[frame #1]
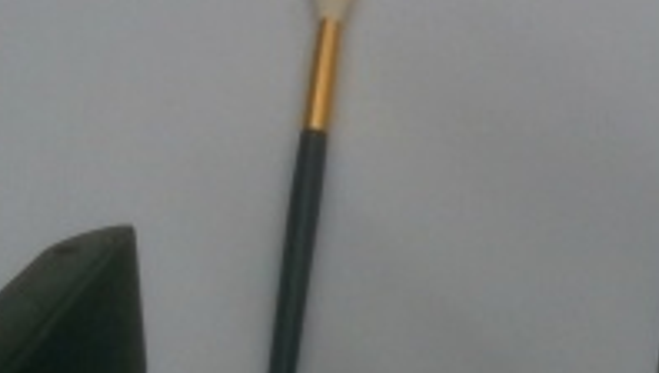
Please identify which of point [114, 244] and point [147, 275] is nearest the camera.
Between point [114, 244] and point [147, 275], the one that comes first in depth is point [114, 244].
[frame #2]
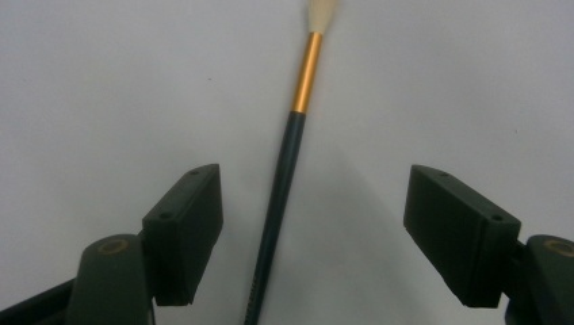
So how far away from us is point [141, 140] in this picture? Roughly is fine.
Looking through the camera, point [141, 140] is about 0.13 meters away.
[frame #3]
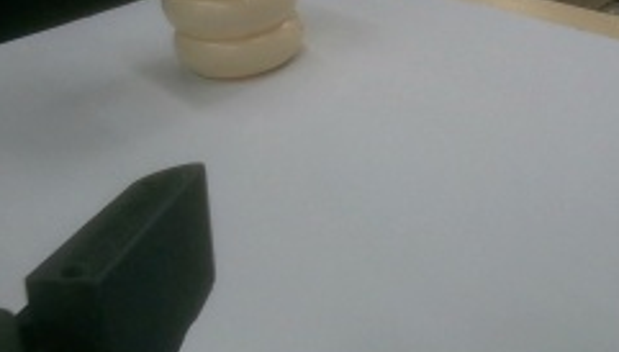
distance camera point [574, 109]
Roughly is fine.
Seen from the camera, point [574, 109] lies at a depth of 0.35 meters.
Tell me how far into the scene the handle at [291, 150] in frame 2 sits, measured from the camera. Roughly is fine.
The handle at [291, 150] in frame 2 is at a depth of 0.13 meters.
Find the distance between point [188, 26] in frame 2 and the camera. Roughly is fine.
The range from the camera to point [188, 26] in frame 2 is 0.13 meters.
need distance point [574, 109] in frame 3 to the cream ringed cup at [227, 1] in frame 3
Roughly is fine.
The real-world distance between point [574, 109] in frame 3 and the cream ringed cup at [227, 1] in frame 3 is approximately 0.25 meters.
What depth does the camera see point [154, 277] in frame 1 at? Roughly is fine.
From the lens, point [154, 277] in frame 1 is about 0.18 meters away.
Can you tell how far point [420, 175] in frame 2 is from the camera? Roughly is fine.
In camera coordinates, point [420, 175] in frame 2 has a depth of 0.09 meters.
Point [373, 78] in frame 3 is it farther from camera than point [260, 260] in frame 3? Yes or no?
yes
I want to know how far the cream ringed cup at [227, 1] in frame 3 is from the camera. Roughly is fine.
The z-distance from the camera to the cream ringed cup at [227, 1] in frame 3 is 0.39 meters.
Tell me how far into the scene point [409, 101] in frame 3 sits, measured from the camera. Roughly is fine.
Measured from the camera, point [409, 101] in frame 3 is 0.38 meters away.
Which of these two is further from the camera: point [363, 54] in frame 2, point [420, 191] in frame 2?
Of point [363, 54] in frame 2 and point [420, 191] in frame 2, the one farther from the camera is point [363, 54] in frame 2.
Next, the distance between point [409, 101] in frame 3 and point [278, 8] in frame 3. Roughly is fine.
Point [409, 101] in frame 3 and point [278, 8] in frame 3 are 0.12 meters apart.
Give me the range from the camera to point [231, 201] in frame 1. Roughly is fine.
Point [231, 201] in frame 1 lies at roughly 0.19 meters from the camera.
